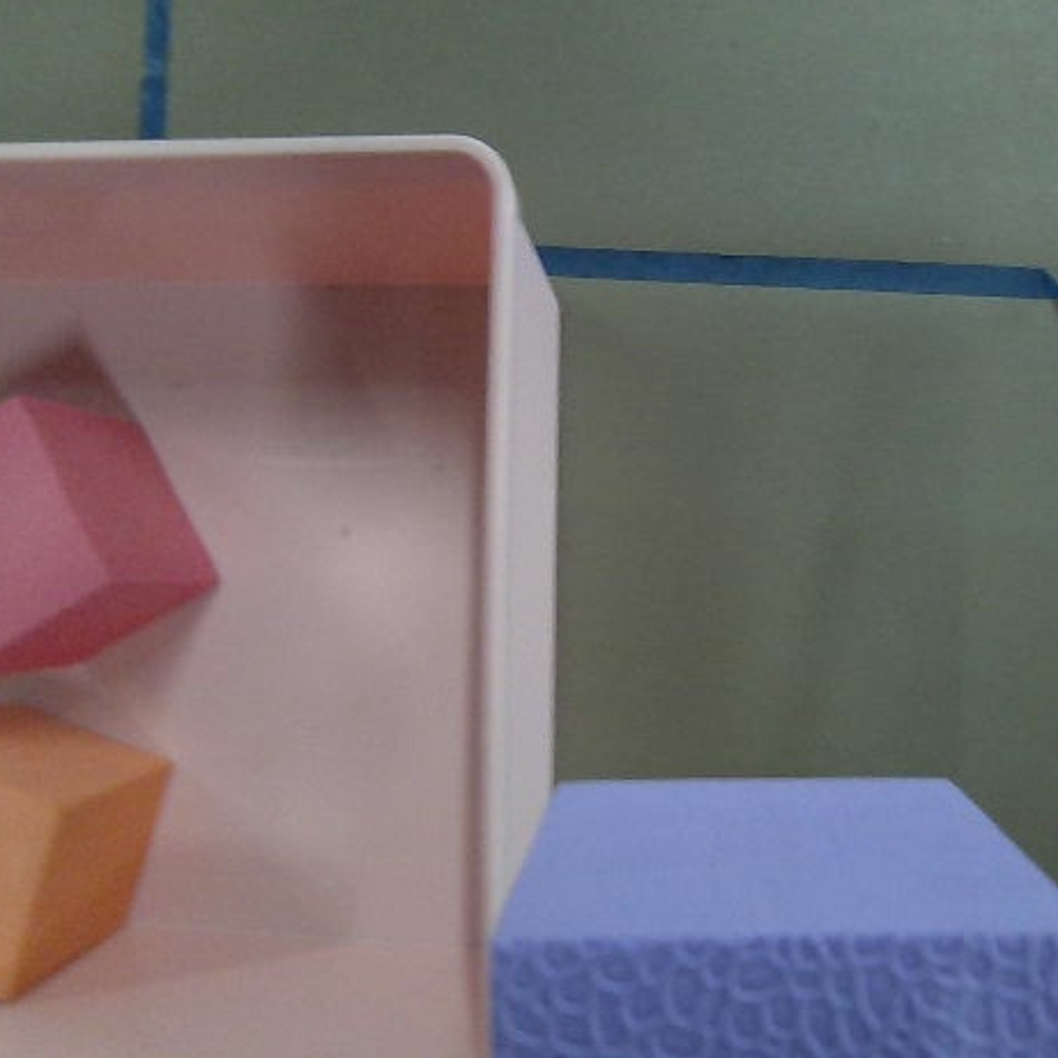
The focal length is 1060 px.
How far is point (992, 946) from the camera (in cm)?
9.7
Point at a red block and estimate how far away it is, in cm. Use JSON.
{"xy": [67, 543], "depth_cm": 30.7}
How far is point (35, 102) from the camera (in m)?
0.377
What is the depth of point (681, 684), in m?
0.351
